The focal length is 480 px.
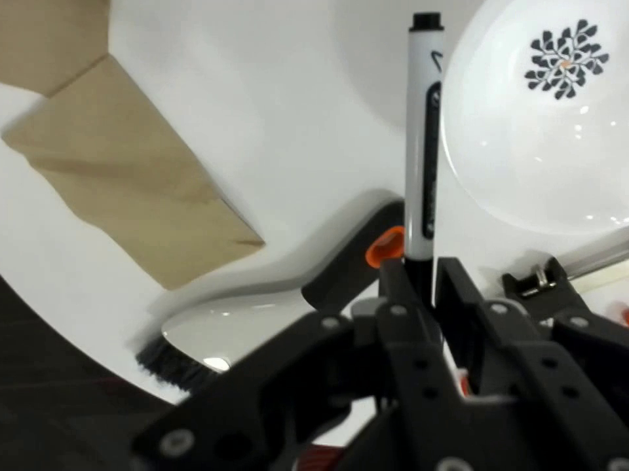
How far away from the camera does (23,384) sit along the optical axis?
1776 mm

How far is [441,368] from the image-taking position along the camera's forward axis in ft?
0.31

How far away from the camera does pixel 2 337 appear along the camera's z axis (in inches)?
63.93

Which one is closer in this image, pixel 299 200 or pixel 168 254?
pixel 299 200

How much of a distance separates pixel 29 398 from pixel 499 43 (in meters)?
2.08

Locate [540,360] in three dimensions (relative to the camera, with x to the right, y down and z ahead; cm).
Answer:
(4.6, 2.6, 9.7)

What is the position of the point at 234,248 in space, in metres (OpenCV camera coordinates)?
(-0.059, 0.010, 0.358)

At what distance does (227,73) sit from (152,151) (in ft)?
0.25

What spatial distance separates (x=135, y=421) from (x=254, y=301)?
174.5cm

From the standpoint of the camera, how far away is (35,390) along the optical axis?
179.2 cm

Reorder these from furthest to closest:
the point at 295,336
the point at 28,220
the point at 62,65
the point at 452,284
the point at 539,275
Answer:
1. the point at 28,220
2. the point at 539,275
3. the point at 62,65
4. the point at 452,284
5. the point at 295,336

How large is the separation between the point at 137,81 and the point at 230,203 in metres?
0.10

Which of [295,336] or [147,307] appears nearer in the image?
[295,336]

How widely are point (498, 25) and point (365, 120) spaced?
3.48 inches

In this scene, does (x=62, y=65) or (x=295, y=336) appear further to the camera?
(x=62, y=65)

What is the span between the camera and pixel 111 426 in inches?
74.55

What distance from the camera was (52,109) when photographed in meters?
0.31

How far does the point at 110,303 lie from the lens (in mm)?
416

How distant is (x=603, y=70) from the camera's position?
0.847 ft

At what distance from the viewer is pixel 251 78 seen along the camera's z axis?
0.938 ft

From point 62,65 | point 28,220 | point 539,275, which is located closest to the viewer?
point 62,65

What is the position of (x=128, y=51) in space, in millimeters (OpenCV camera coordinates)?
(-108, -107, 284)

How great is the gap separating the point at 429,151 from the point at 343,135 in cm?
17.0
